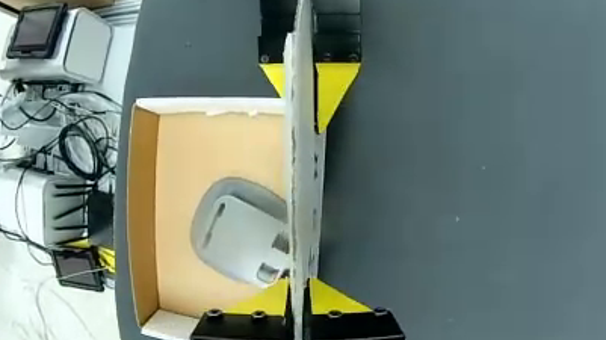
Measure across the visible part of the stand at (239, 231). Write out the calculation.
True size ≈ 8.3 cm
Opposite edges: (239, 179), (239, 280)
Apparent size = 280 − 179 = 101 px
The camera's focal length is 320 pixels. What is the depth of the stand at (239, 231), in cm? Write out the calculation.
Distance = focal length × true size ÷ apparent size = 320 × 8.3 ÷ 101 = 26.3 cm
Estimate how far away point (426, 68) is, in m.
0.249
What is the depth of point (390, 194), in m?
0.254
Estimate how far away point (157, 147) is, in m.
0.262
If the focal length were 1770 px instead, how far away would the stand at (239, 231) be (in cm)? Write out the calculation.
Distance = focal length × true size ÷ apparent size = 1770 × 8.3 ÷ 101 = 145.5 cm
